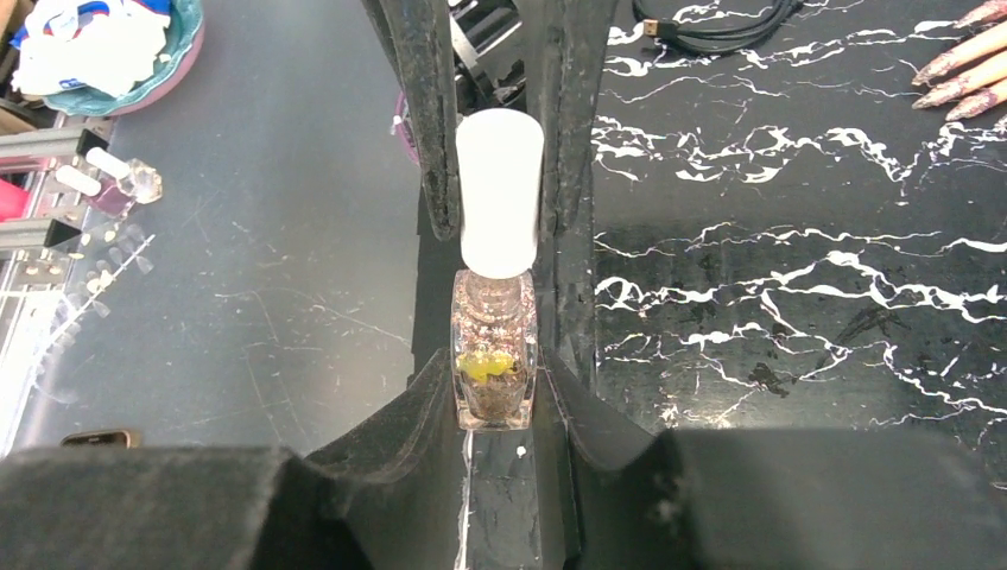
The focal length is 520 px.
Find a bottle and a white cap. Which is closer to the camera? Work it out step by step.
Bottle: at (138, 178), depth ≈ 51.4 cm
White cap: at (501, 139), depth ≈ 9.0 cm
Depths: 9.0 < 51.4
Answer: white cap
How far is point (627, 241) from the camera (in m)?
0.419
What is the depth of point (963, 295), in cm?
35.8
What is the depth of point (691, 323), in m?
0.389
